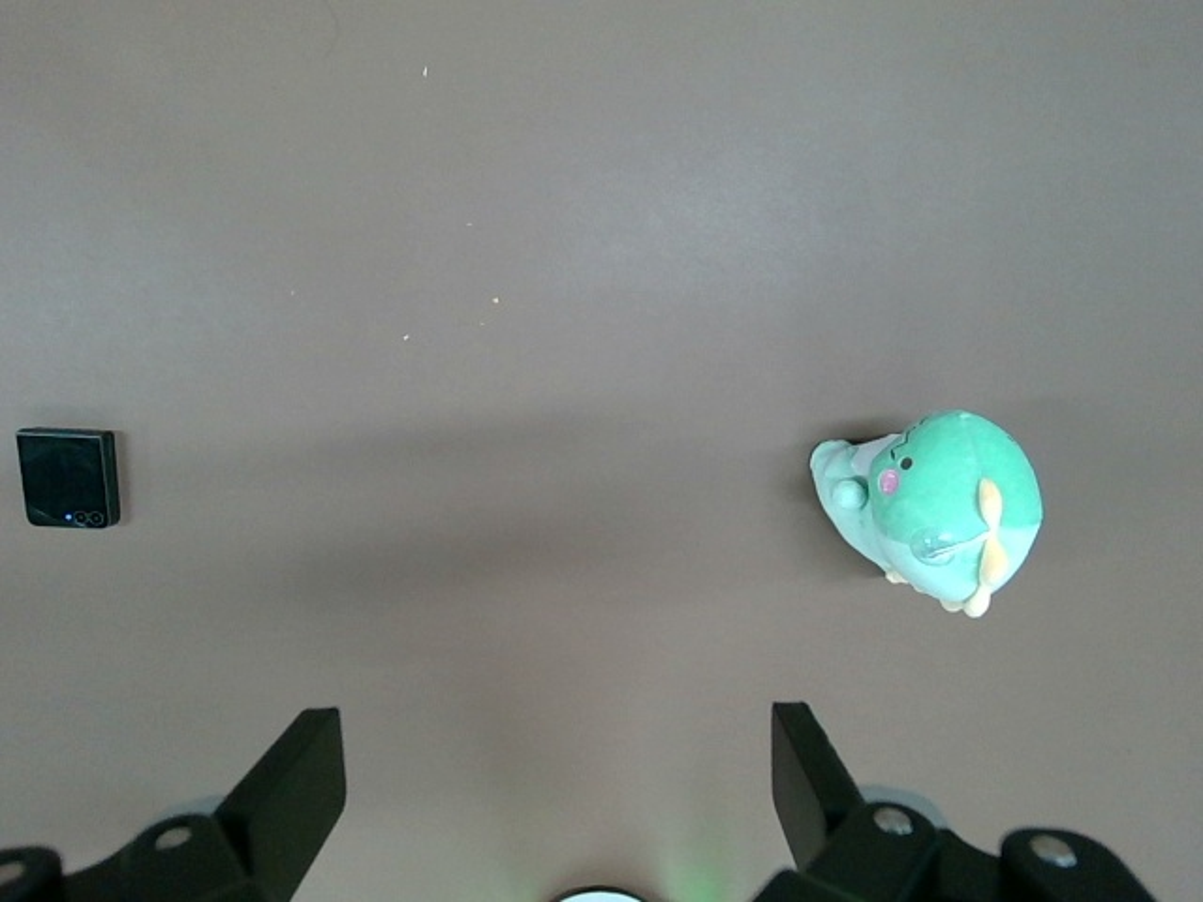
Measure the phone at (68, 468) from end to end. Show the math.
Actual span ~ 8.5 cm
Opposite edges: (68, 429), (68, 527)
Span in the image = 527 - 429 = 98 px
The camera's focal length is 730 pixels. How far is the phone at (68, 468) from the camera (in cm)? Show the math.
Distance = focal length * actual span / span in the image = 730 * 8.5 / 98 = 63.3 cm
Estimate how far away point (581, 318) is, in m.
0.591
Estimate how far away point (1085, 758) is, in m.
0.664
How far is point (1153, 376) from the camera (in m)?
0.594
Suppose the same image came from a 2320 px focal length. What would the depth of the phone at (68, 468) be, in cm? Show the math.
Distance = focal length * actual span / span in the image = 2320 * 8.5 / 98 = 201.2 cm
